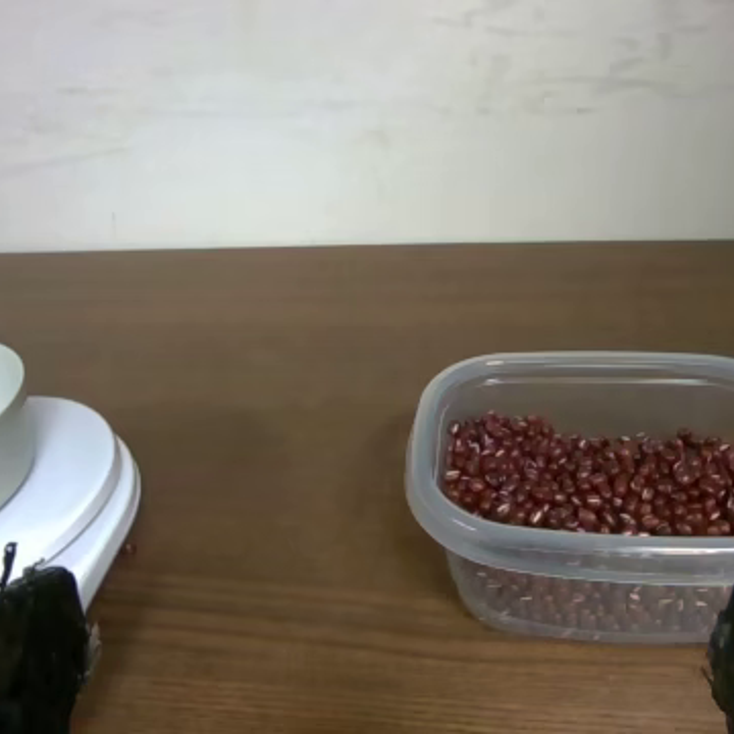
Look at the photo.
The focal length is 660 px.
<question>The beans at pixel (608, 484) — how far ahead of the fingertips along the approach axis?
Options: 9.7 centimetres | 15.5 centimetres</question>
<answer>15.5 centimetres</answer>
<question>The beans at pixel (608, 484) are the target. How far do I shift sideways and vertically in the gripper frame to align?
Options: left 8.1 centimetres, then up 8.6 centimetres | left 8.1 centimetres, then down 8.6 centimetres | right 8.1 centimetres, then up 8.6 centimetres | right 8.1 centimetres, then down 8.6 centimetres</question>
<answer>right 8.1 centimetres, then down 8.6 centimetres</answer>
